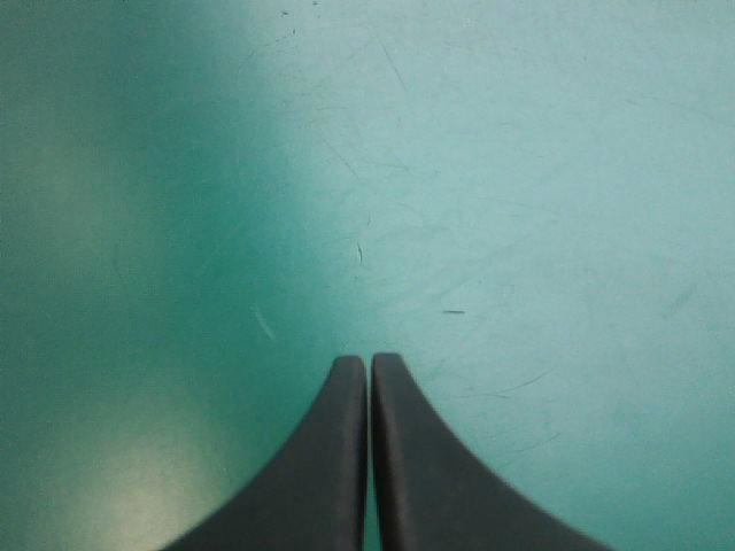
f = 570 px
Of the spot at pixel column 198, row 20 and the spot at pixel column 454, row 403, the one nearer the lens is the spot at pixel column 454, row 403.
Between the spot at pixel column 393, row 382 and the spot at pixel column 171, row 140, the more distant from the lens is the spot at pixel column 171, row 140.
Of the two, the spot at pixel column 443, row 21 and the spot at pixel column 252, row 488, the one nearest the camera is the spot at pixel column 252, row 488.
